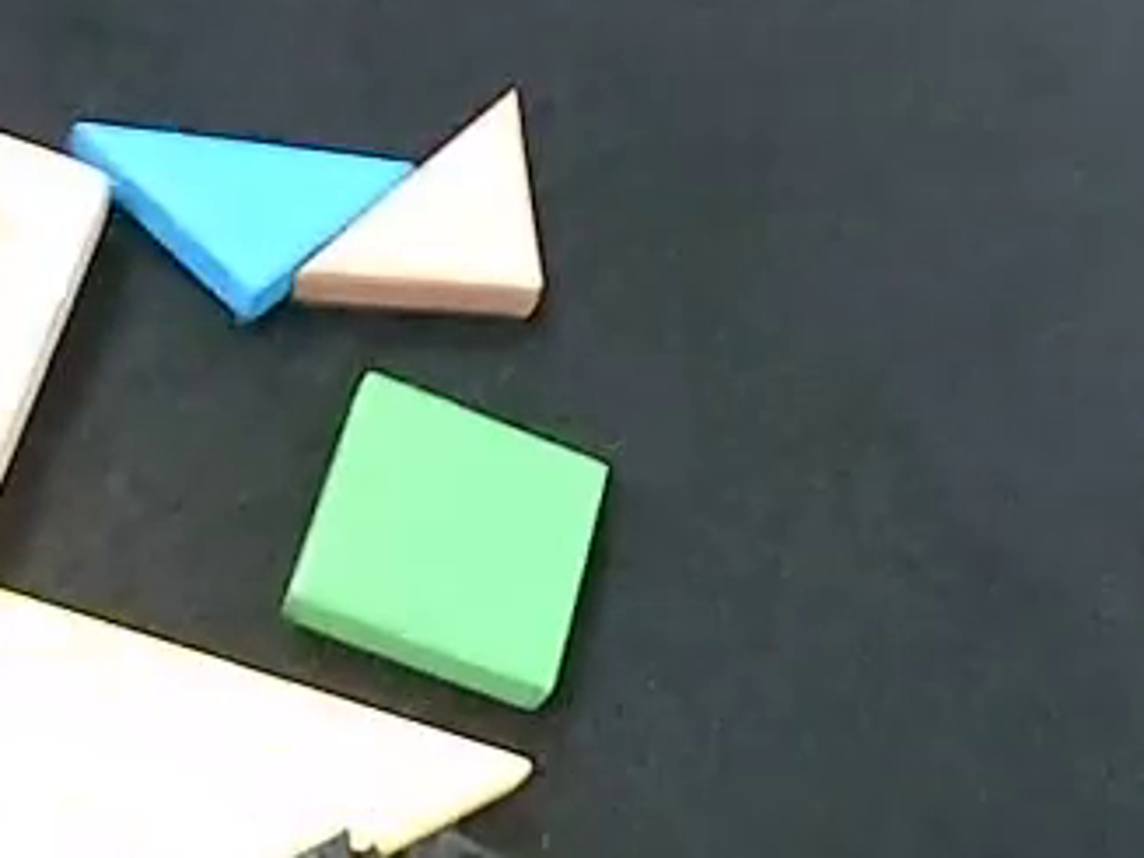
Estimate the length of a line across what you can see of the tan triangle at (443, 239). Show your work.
True size: about 2.3 cm
Opposite edges: (399, 188), (510, 318)
Size in the image = sqrt((510 - 399)^2 + (318 - 188)^2) = 171 px
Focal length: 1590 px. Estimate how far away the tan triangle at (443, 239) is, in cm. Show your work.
Distance from the camera = focal length * true size / size in the image = 1590 * 2.3 / 171 = 21.4 cm
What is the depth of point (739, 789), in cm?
20.4
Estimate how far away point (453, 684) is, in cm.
19.9
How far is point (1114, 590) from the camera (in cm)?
23.1
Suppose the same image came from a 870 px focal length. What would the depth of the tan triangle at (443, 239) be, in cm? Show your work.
Distance from the camera = focal length * true size / size in the image = 870 * 2.3 / 171 = 11.7 cm
